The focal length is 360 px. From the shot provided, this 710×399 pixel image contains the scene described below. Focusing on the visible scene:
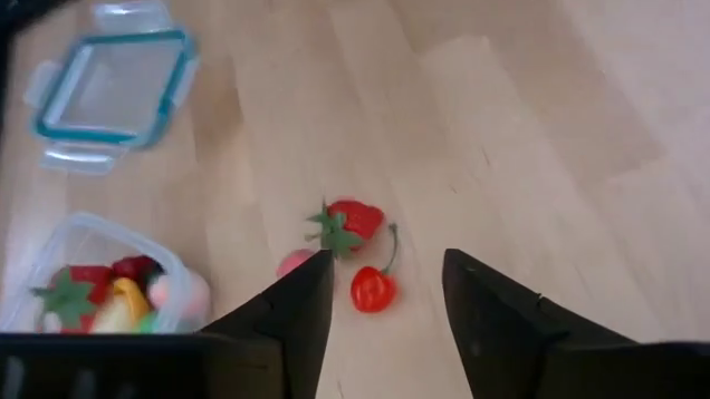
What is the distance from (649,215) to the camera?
0.594 feet

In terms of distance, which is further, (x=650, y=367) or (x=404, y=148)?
(x=404, y=148)

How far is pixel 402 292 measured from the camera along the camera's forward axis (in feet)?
0.68

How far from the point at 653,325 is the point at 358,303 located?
0.14 m

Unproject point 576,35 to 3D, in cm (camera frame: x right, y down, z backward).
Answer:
(13.9, -10.4, -22.5)

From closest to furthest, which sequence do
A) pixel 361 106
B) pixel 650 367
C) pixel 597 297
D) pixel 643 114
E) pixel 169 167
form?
pixel 650 367 → pixel 597 297 → pixel 643 114 → pixel 361 106 → pixel 169 167

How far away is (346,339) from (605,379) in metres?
0.18

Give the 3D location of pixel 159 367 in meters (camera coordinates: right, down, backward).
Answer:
(-0.019, 0.016, -0.035)

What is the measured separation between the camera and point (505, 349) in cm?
6.9

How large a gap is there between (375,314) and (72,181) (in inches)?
12.25

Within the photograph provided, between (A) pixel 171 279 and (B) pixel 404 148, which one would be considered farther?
(B) pixel 404 148

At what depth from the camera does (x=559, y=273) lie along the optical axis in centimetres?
18.5

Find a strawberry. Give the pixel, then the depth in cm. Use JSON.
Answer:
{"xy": [354, 217], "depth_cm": 20.5}

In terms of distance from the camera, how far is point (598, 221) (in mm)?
188

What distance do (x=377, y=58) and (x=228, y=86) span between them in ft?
0.43

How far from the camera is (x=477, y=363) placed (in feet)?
0.27

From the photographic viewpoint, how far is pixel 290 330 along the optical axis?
2.39 inches

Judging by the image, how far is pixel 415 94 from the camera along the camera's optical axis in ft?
0.81
